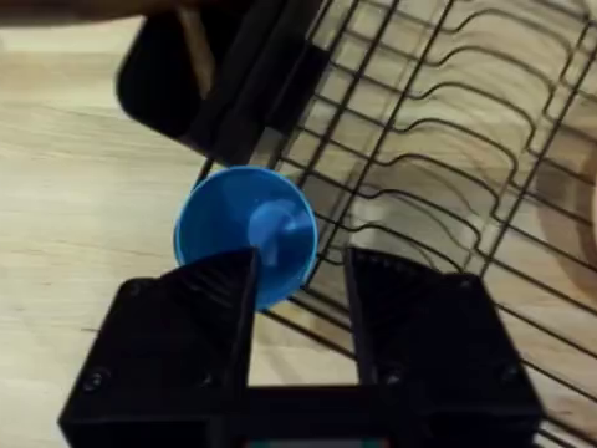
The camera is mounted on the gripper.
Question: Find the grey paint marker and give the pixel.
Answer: I'd need a view that shows the grey paint marker, and this one doesn't.

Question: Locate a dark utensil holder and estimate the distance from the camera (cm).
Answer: (172,81), 29 centimetres

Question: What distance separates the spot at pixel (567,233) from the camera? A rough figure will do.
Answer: 35 centimetres

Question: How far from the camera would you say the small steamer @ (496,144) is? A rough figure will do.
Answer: I can't see the small steamer here.

